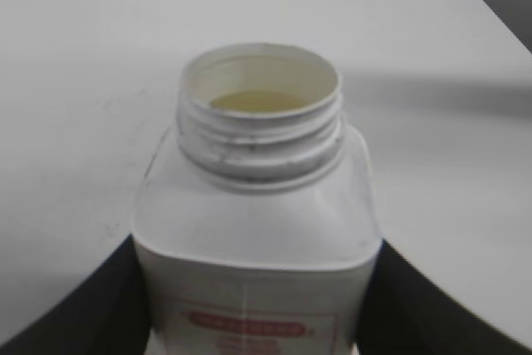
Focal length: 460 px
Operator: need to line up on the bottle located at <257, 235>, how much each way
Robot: Lining up the fingers on the bottle located at <257, 235> means moving them 0.1 cm to the right and 2.1 cm up.
